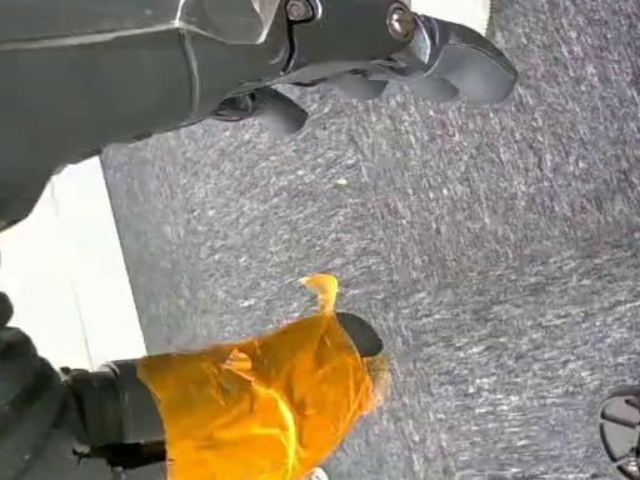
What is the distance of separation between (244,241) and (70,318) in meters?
0.560

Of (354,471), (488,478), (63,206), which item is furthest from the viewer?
(63,206)

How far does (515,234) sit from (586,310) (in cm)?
12.3

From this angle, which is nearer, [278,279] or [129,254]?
[278,279]

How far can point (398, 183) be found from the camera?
0.763m

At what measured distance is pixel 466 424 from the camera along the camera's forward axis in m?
0.726

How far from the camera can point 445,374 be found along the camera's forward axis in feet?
2.432

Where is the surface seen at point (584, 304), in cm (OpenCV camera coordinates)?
(30.5, 7.5, 58.8)

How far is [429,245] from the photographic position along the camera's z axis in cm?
73.6

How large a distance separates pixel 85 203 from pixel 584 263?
1198 millimetres

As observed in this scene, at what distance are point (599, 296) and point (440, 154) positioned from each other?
0.887ft

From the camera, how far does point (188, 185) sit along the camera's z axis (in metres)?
1.148

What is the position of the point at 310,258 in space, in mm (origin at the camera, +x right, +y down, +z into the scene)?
(-13, 31, 913)

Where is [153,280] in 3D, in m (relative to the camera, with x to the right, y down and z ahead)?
(-0.385, 0.095, 1.301)

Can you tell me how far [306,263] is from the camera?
0.921 meters

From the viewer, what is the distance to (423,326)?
0.759 m

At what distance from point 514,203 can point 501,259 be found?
0.241ft

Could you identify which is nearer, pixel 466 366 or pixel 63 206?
pixel 466 366

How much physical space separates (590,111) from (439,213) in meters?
0.233

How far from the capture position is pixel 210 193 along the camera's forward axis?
1099mm

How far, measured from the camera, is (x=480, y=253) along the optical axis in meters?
0.680

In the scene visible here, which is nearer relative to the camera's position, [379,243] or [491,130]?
[491,130]

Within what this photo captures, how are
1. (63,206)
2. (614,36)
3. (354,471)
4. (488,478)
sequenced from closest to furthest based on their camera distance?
1. (614,36)
2. (488,478)
3. (354,471)
4. (63,206)
